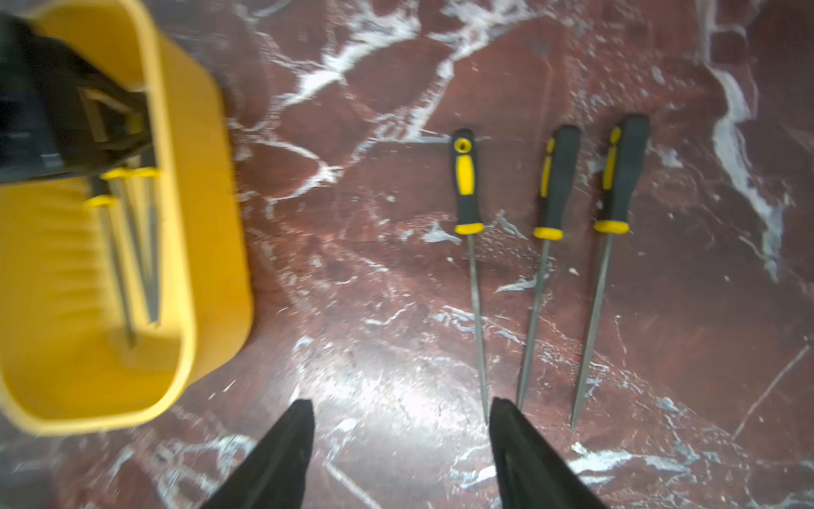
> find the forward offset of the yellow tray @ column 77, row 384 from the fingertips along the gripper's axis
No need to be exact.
0.08 m more.
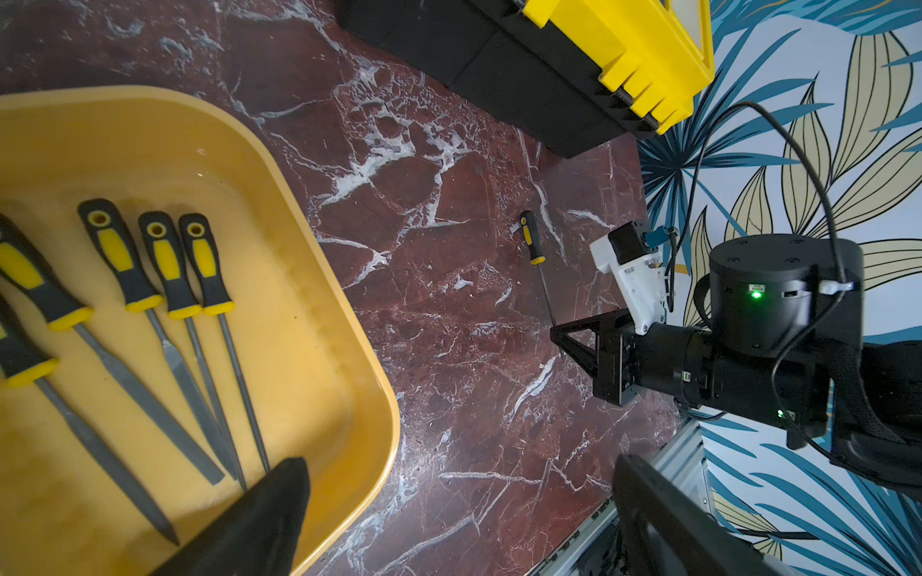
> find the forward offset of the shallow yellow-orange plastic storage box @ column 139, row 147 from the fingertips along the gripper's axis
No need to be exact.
0.14 m more.
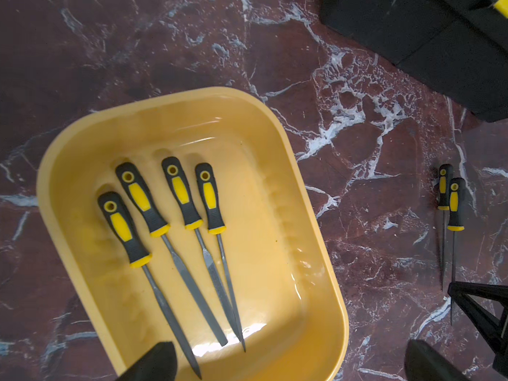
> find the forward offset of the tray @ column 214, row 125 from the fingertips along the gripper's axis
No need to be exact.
0.17 m more.
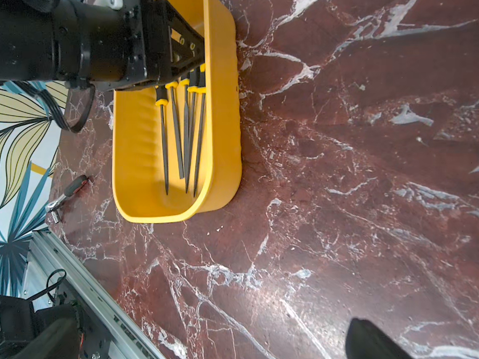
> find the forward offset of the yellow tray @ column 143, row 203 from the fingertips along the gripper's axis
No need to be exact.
0.24 m more.
